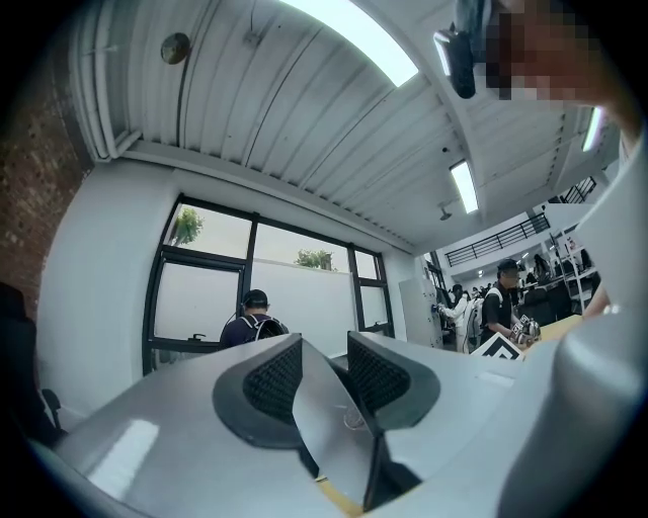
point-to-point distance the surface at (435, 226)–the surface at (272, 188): 3.2 m.
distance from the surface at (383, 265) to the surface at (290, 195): 2.3 m.
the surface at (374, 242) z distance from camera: 2.8 m.
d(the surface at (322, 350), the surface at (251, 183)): 2.1 m.
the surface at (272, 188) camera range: 1.5 m.
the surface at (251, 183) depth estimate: 1.4 m.
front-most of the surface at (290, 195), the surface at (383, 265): The surface at (290, 195).
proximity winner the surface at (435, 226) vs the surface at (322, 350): The surface at (322, 350).
